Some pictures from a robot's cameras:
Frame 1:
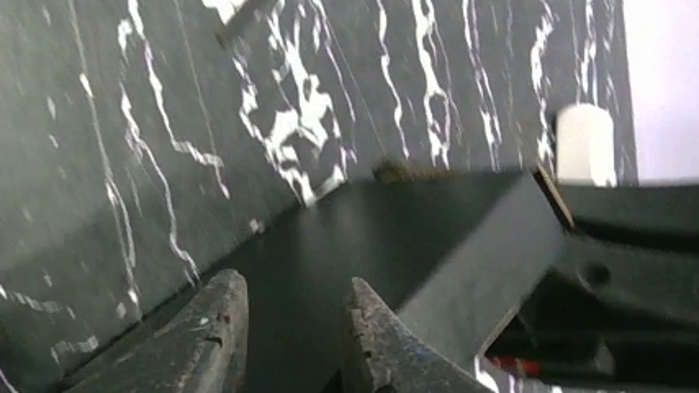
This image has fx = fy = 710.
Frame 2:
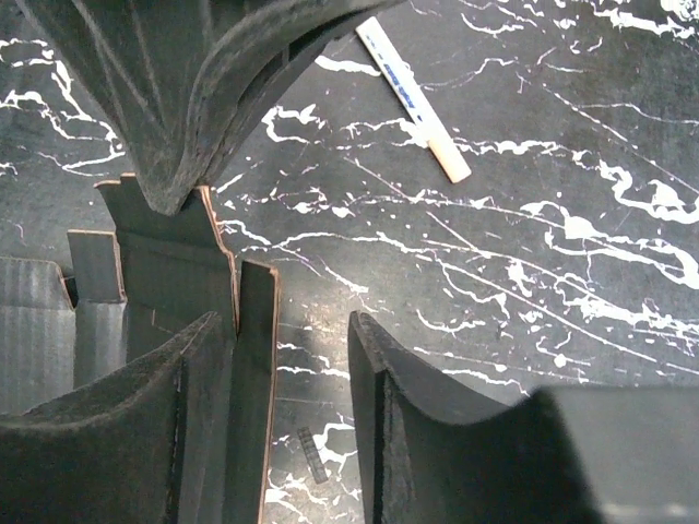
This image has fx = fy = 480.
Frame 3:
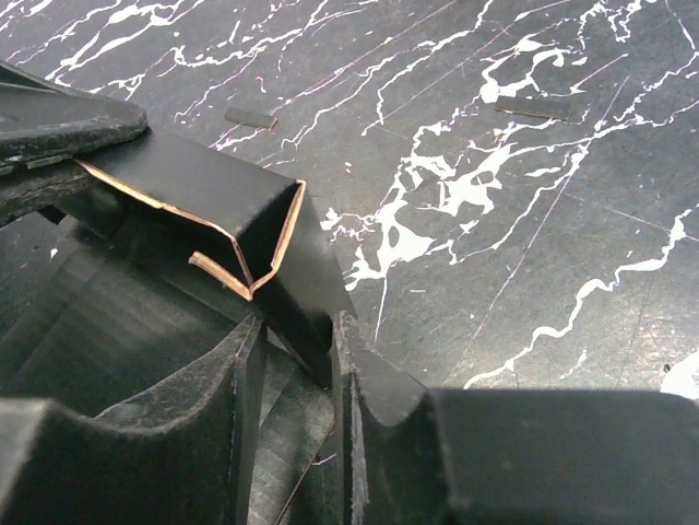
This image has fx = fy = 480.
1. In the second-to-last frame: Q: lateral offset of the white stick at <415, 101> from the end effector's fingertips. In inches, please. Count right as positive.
+2.9
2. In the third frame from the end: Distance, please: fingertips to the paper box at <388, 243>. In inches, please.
2.3
